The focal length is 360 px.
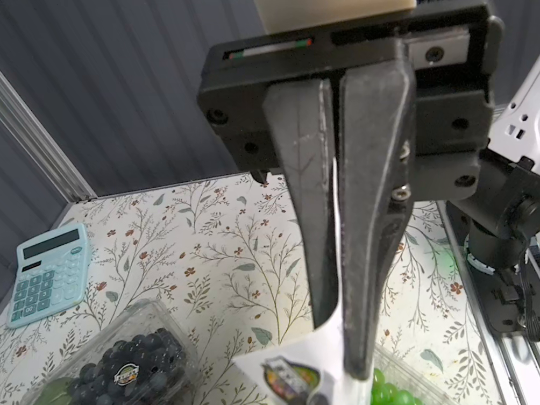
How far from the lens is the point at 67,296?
0.596m

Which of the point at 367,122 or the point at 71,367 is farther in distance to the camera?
the point at 71,367

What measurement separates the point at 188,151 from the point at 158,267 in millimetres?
259

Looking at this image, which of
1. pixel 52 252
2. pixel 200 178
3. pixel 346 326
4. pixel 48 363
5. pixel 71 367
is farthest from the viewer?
pixel 200 178

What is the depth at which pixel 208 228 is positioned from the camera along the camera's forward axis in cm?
63.1

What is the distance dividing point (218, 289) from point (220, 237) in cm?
9.7

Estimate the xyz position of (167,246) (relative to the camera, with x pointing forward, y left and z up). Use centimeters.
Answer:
(62.9, 16.9, -7.0)

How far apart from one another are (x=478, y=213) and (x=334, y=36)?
0.305 meters

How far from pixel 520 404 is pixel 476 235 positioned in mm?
164

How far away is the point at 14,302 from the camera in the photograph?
24.16 inches

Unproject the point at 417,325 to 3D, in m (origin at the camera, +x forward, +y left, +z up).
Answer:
(0.406, -0.174, -0.134)

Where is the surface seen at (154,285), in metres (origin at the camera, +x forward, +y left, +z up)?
(0.574, 0.174, -0.120)

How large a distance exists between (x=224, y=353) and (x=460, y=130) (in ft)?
1.339

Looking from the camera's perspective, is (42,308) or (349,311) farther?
(42,308)

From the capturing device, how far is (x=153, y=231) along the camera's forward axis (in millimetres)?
667

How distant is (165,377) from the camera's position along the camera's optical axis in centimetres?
38.7

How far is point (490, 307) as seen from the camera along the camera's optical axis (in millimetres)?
382

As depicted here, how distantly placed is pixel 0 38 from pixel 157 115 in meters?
0.271

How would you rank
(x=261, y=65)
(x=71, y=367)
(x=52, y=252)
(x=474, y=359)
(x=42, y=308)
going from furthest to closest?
1. (x=52, y=252)
2. (x=42, y=308)
3. (x=71, y=367)
4. (x=474, y=359)
5. (x=261, y=65)

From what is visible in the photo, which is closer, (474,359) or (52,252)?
(474,359)

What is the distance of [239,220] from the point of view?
623mm

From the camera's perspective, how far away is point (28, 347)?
1.845 ft

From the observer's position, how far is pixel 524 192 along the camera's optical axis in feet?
1.056
